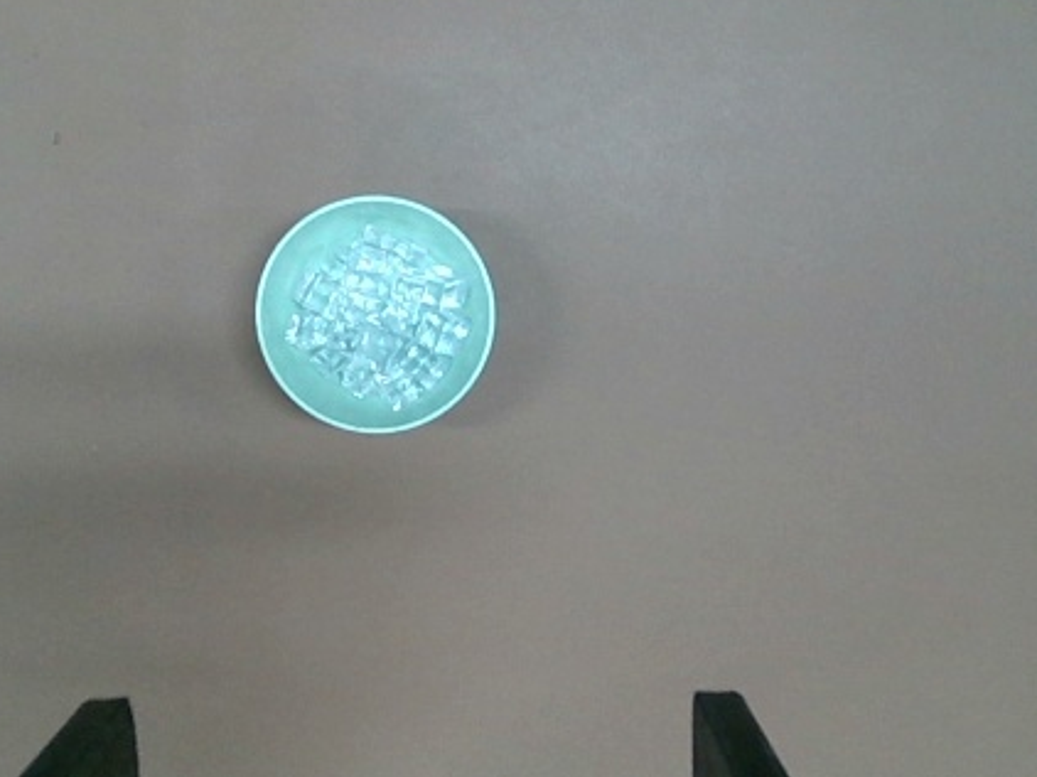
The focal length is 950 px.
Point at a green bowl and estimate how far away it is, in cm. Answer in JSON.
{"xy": [332, 227], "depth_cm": 55.3}
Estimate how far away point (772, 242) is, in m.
0.597
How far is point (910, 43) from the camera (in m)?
0.583
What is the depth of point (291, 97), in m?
0.569
